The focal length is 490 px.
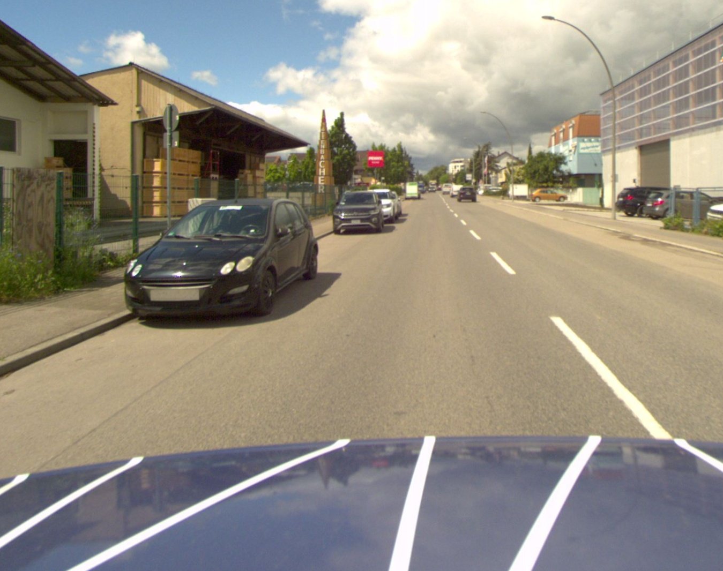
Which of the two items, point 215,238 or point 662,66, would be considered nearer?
point 215,238

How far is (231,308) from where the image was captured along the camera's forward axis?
595 centimetres

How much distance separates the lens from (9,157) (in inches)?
751

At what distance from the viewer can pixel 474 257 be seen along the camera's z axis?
38.3 ft

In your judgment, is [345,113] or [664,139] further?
[345,113]

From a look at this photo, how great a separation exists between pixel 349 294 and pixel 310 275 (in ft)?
3.03

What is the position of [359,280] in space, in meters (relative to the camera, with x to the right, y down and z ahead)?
(0.05, -0.13, 9.31)

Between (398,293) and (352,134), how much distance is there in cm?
4180

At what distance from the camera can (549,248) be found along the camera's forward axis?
1307cm

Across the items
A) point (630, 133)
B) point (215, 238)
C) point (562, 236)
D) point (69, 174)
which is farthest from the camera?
point (630, 133)

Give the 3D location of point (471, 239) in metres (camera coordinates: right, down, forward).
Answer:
(3.70, -1.48, 15.61)

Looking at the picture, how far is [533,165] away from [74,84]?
5513 centimetres

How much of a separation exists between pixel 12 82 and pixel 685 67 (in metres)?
39.6

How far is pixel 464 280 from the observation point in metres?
9.07

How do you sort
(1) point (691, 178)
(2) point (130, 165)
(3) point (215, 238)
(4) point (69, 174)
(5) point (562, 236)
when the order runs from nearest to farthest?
1. (3) point (215, 238)
2. (5) point (562, 236)
3. (4) point (69, 174)
4. (2) point (130, 165)
5. (1) point (691, 178)

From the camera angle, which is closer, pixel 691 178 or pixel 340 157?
pixel 691 178

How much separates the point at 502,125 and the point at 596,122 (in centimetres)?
1741

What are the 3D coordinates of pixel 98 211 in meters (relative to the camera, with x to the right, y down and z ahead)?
(-10.03, -3.05, 20.54)

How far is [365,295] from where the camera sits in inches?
313

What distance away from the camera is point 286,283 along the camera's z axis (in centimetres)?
741

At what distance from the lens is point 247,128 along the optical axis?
106ft

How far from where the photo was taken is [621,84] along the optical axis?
42.6m

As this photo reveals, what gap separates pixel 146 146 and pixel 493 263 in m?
20.3
